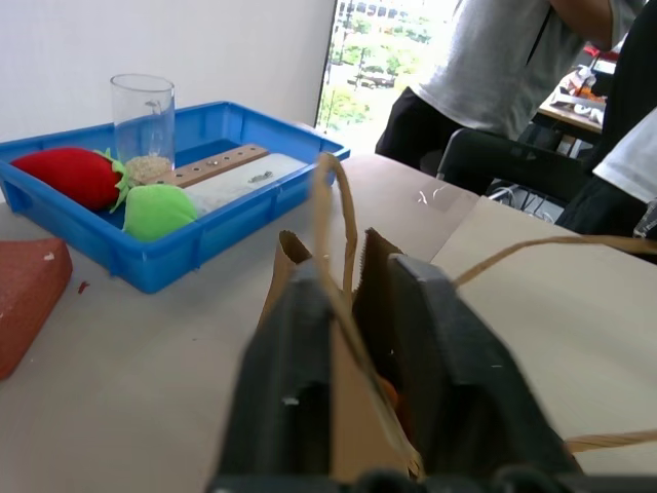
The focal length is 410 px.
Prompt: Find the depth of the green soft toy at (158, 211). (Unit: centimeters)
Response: Estimated at 36.4 centimeters.

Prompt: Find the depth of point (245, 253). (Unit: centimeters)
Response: Estimated at 42.4 centimeters.

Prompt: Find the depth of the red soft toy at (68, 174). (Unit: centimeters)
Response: Estimated at 38.3 centimeters.

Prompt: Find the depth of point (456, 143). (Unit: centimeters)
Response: Estimated at 109.5 centimeters.

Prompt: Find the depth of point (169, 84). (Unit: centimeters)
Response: Estimated at 44.3 centimeters.

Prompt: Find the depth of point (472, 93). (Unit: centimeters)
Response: Estimated at 112.9 centimeters.

